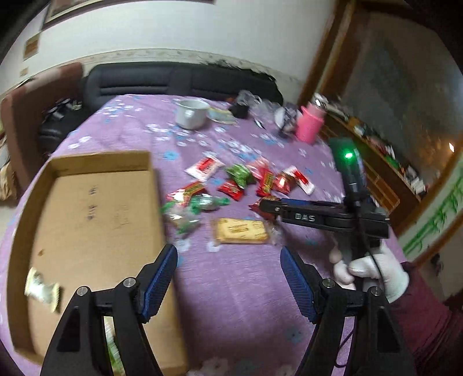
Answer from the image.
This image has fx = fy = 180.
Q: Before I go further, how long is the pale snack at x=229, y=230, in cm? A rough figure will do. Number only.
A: 8
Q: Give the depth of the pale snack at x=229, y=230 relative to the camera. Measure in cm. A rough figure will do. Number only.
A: 23
